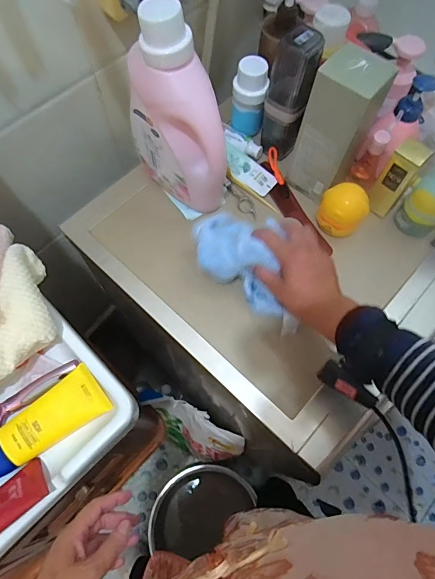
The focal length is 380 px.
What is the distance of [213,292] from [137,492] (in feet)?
3.060

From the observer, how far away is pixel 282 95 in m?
0.570

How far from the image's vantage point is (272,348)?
515 millimetres

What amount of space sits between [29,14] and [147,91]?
25.0 cm

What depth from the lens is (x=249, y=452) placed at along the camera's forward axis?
3.975 ft

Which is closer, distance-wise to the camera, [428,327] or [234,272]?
[234,272]

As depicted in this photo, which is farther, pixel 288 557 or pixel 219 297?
pixel 219 297

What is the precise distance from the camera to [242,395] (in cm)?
50.5

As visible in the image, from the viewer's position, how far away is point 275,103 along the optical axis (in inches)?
22.75

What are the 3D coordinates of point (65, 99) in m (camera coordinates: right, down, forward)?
(-0.277, -0.346, 0.687)

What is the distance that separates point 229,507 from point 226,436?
38.6 centimetres

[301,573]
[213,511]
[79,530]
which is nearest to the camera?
[301,573]

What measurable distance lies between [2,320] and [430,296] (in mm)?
625

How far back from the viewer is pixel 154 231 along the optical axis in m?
0.608

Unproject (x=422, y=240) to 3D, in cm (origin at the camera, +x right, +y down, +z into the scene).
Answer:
(32.9, -7.9, 60.5)

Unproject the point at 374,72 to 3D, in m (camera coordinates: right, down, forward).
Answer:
(0.189, -0.262, 0.455)

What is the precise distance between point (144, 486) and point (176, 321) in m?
0.889

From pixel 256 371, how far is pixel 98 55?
0.603 m

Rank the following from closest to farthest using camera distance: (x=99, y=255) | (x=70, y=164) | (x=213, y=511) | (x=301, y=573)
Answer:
1. (x=301, y=573)
2. (x=99, y=255)
3. (x=70, y=164)
4. (x=213, y=511)

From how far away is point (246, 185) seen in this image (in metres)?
0.635

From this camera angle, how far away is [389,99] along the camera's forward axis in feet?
2.023

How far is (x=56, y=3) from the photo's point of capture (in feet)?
1.821
